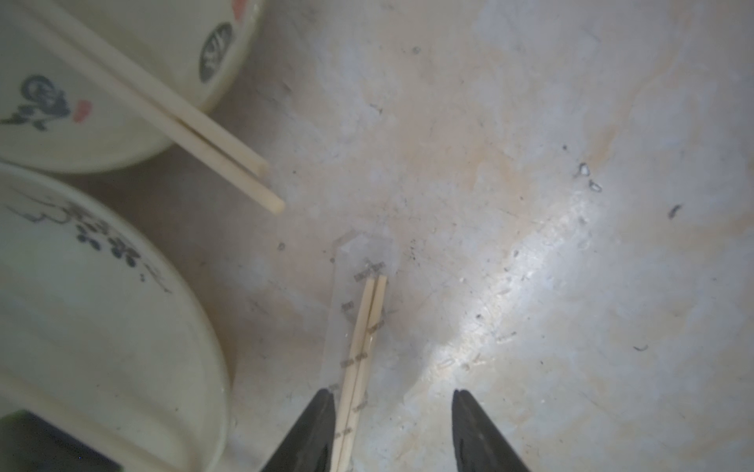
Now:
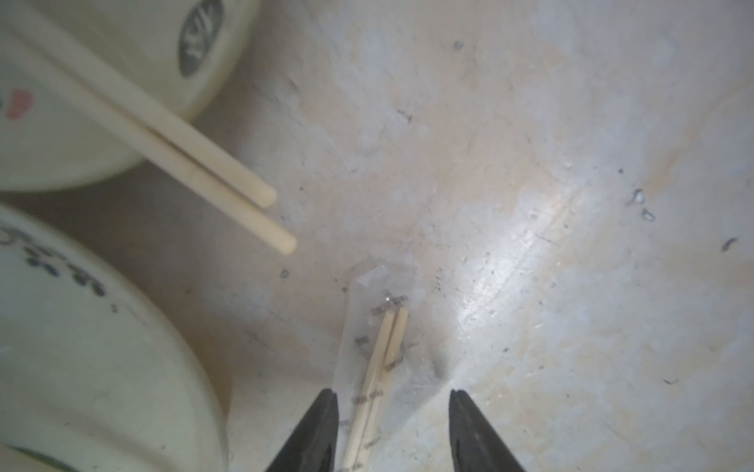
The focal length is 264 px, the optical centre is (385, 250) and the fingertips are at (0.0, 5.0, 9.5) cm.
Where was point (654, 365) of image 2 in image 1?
[622, 331]
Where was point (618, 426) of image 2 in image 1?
[594, 395]
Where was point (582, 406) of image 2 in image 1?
[557, 374]
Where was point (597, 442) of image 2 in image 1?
[576, 412]
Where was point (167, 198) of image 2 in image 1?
[187, 183]
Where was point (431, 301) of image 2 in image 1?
[407, 269]
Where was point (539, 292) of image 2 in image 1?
[504, 260]
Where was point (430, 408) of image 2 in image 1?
[413, 375]
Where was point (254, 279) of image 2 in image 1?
[256, 252]
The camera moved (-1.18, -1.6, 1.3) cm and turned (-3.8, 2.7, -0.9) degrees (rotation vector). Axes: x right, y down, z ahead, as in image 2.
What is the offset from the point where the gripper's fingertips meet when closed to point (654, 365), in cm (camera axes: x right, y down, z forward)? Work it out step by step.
Same point in image 1: (622, 331)
Lens distortion: small
With the camera's turn undone = (622, 331) rotated by (3.8, -2.7, 0.9) degrees = (595, 313)
Parallax in x = 595 - 654 = -59 px
Pixels from centre = 595 - 385 = 210 px
Depth = (focal length · move right - pixels from centre · move ahead) / parallax = (264 · (-1.18) - 210 · 1.3) / (-59) = (-311.52 - 273) / (-59) = -584.52 / (-59) = 9.9 cm
Right of the camera ≈ 10.1 cm
Down from the camera ≈ 4.0 cm
From the fingertips = (right, down, depth) - fingertips = (10.1, 4.0, 9.9) - (0.0, 5.0, 9.5) = (10.1, -1.0, 0.4) cm
Between the fingers? no
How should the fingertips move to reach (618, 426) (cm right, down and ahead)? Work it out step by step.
Same point in image 1: (594, 395)
Lens distortion: small
With the camera's turn undone = (594, 395) rotated by (3.8, -2.7, 0.9) degrees = (566, 371)
Parallax in y = 371 - 426 = -55 px
Pixels from centre = 371 - 250 = 121 px
Depth = (focal length · move down - pixels from centre · move ahead) / parallax = (264 · (-1.6) - 121 · 1.3) / (-55) = (-422.4 - 157.3) / (-55) = -579.7 / (-55) = 10.5 cm
Right of the camera ≈ 9.3 cm
Down from the camera ≈ 6.5 cm
From the fingertips = (right, down, depth) - fingertips = (9.3, 6.5, 10.5) - (0.0, 5.0, 9.5) = (9.3, 1.5, 1.0) cm
Between the fingers? no
